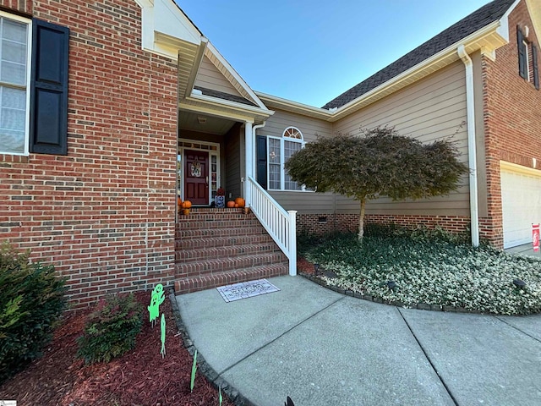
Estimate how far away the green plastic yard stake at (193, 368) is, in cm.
172.7
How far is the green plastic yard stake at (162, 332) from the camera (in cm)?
202.9
